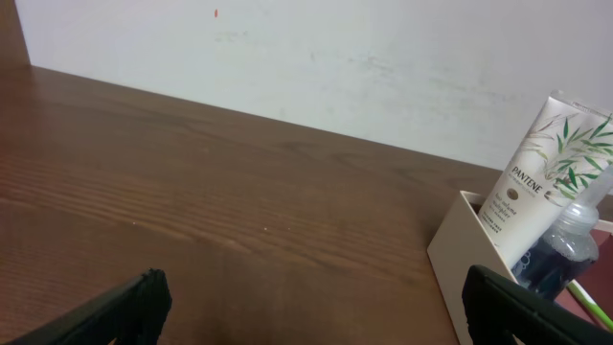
1. Compare the depth of the surface at x=58, y=241 and the surface at x=535, y=57. Which is farther?
a) the surface at x=58, y=241
b) the surface at x=535, y=57
b
2. Give me the direct distance from the surface at x=559, y=311 to the surface at x=58, y=241.
a) 143.4 centimeters
b) 35.6 centimeters
c) 71.5 centimeters
b
3. Of the two, the surface at x=559, y=311 and the surface at x=194, y=305, which one is farther back?
a) the surface at x=194, y=305
b) the surface at x=559, y=311
a
4. From where the camera is, is the surface at x=554, y=309 the more distant one compared to the surface at x=549, y=123?
a) Yes
b) No
b
5. Please tell me the depth of the surface at x=4, y=274 as seen from the camera.
a) 24.5 centimeters
b) 53.3 centimeters
a
6. How much distance lies between the surface at x=194, y=305 and the surface at x=549, y=123, point to point?
a) 32.8 centimeters
b) 65.3 centimeters
c) 16.5 centimeters
a
7. How far is the surface at x=535, y=57 located from the surface at x=554, y=309?
a) 60.8 centimeters
b) 42.6 centimeters
a
